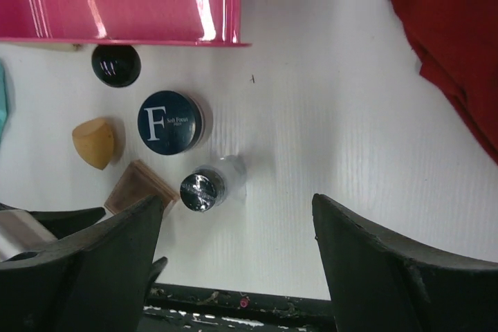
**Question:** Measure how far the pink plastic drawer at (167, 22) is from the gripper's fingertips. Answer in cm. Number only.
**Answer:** 12.5

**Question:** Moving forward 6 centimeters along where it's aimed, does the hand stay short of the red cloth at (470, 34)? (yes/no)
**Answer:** Yes

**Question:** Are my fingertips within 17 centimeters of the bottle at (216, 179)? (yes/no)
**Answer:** Yes

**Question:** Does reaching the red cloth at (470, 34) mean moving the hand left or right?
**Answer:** right

